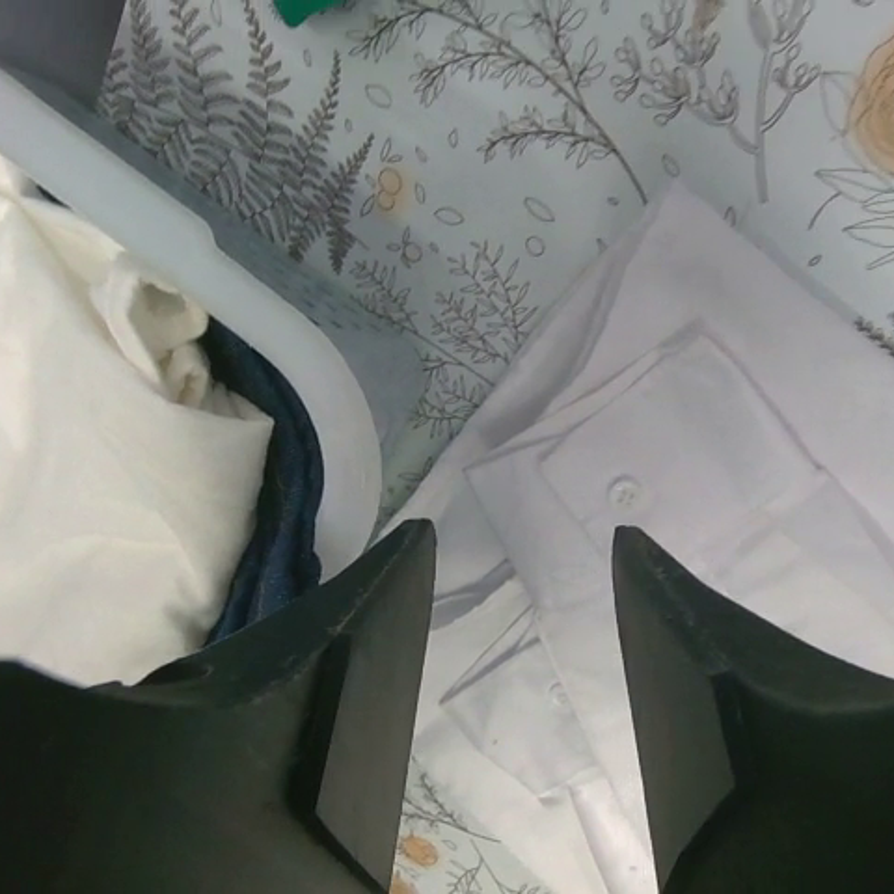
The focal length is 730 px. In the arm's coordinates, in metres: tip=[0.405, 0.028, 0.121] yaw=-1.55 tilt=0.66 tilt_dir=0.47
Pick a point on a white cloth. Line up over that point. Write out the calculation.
White cloth: pixel (105, 466)
Spot straight below the gripper: (624, 422)
Offset right in the image ≈ -0.105 m
Offset up in the image ≈ 0.006 m, after correcting for the viewing angle (in raw pixels, the point is below the landing spot)
Image right, in the arm's axes = (cos(yaw), sin(yaw)) = (cos(-1.55), sin(-1.55)) = (0.021, -1.000)
Image up, in the arm's axes = (-sin(yaw), cos(yaw)) = (1.000, 0.021)
Move = offset right * image right + offset up * image up = -0.105 * (0.021, -1.000) + 0.006 * (1.000, 0.021) = (0.004, 0.105) m
Goal = tip + move = (0.405, 0.028) + (0.004, 0.105) = (0.409, 0.133) m
Length of the move = sqrt(0.004^2 + 0.105^2) = 0.105 m
Lined up before moving (within 0.02 m)? 0.105 >= 0.02, so no
